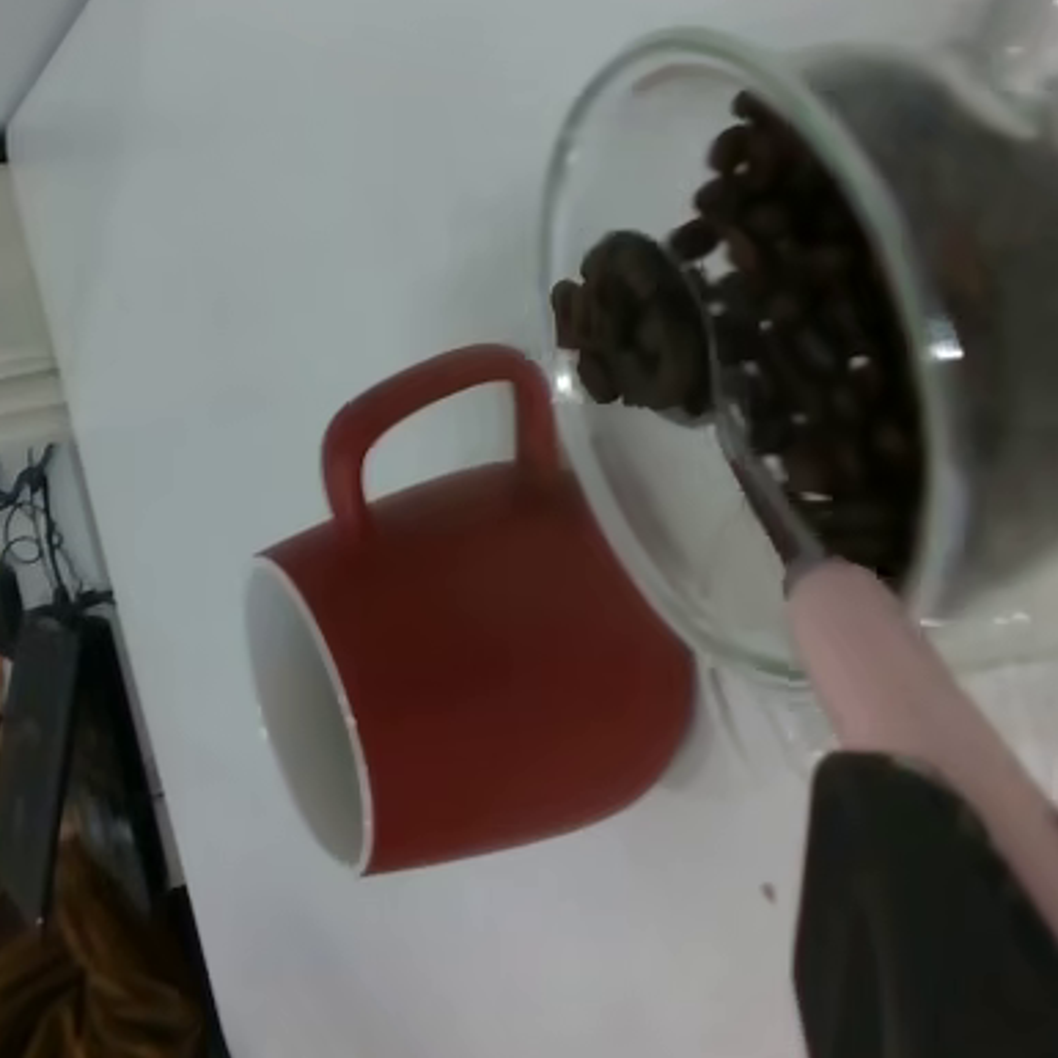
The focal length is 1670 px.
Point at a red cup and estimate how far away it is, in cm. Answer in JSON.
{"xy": [474, 691], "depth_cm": 36.4}
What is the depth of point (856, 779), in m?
0.12
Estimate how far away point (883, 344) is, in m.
0.21
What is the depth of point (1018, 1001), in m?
0.09
